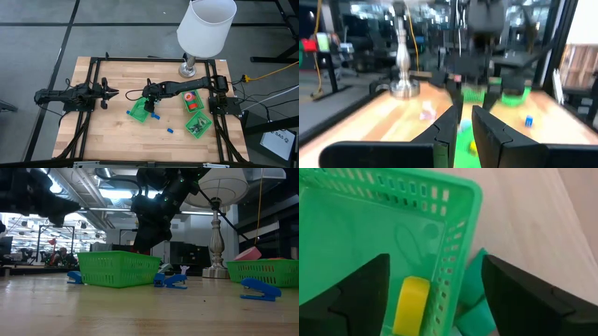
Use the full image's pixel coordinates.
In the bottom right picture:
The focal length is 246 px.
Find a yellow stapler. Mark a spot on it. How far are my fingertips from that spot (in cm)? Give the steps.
Where the fingertips would meet: at (440, 267), depth ≈ 10.9 cm
Yellow stapler: at (411, 306), depth ≈ 15.1 cm
Forward = object depth - fingertip depth = 15.1 - 10.9 = 4.2 cm
Right of the fingertips ≈ -1.4 cm
Down from the fingertips ≈ 3.2 cm
Distance = sqrt(forward^2 + right^2 + down^2) = sqrt(4.2^2 + (-1.4)^2 + 3.2^2) = 5.5 cm
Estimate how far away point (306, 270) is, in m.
0.186
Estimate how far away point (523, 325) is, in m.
0.074
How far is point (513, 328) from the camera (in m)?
0.080
